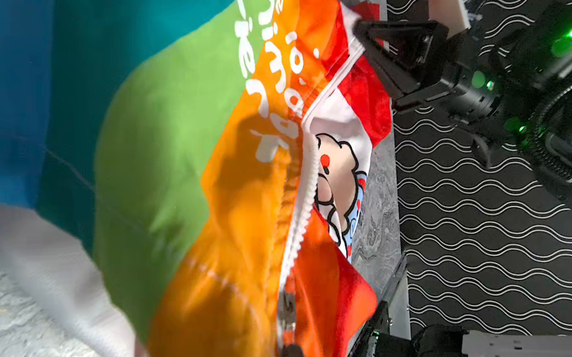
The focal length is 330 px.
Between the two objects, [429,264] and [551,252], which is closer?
[551,252]

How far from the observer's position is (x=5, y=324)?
0.457 ft

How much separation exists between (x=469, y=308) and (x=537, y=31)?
1.980 feet

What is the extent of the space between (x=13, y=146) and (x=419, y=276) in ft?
2.67

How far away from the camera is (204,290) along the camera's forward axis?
78mm

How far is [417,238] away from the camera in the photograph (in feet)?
2.49

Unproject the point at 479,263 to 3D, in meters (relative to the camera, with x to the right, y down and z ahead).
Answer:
(0.412, 0.170, 0.698)

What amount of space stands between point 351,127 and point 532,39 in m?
0.18

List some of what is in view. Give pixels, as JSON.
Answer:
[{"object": "metal slider", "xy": [286, 308]}, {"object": "white zipper teeth", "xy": [303, 207]}]

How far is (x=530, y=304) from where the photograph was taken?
65.9cm

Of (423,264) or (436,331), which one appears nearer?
(436,331)

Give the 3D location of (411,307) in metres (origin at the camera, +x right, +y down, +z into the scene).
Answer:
(0.306, 0.294, 0.798)

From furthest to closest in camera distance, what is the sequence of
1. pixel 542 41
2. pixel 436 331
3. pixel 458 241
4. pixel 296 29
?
pixel 458 241
pixel 436 331
pixel 542 41
pixel 296 29

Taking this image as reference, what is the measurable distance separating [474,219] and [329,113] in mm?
536

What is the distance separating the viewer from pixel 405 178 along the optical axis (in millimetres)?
754

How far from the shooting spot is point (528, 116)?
0.32 m

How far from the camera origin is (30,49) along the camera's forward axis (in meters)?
0.10

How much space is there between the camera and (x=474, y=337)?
0.46 metres
